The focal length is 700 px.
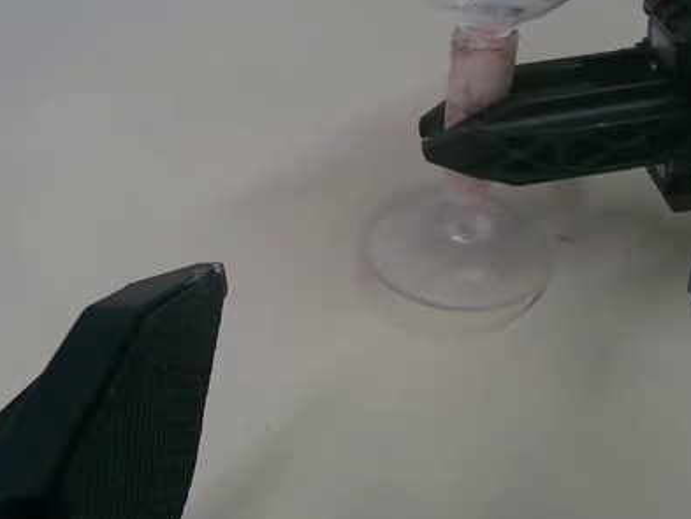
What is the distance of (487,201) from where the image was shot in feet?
0.864

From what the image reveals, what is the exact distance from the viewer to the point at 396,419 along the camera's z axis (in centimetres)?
19.2

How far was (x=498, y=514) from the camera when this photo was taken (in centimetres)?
17.1

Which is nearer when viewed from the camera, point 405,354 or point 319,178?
point 405,354

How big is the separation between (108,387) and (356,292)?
0.161 meters

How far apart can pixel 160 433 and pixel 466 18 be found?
13.0 cm

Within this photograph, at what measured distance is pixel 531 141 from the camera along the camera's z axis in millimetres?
184

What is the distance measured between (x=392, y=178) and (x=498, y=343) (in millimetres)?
87

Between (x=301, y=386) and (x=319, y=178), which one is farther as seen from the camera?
(x=319, y=178)

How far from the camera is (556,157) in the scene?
0.186 m

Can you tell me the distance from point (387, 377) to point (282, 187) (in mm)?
95

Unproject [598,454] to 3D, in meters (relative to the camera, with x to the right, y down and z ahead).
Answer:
(0.068, 0.053, 0.184)

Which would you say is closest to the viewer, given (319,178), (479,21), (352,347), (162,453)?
(162,453)

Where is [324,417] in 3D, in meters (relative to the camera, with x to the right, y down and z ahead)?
(-0.005, 0.043, 0.191)

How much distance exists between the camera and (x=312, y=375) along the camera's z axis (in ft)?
0.664

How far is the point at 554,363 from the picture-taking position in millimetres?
209

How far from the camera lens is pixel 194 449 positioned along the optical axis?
92 millimetres

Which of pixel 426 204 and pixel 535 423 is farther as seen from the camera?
pixel 426 204

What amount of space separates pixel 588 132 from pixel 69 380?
15.0 cm

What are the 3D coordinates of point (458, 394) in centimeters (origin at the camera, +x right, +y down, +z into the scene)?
(3.2, 3.9, 19.9)

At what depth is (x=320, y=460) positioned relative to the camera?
18.1 cm

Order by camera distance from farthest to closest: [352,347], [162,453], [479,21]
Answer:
[352,347], [479,21], [162,453]
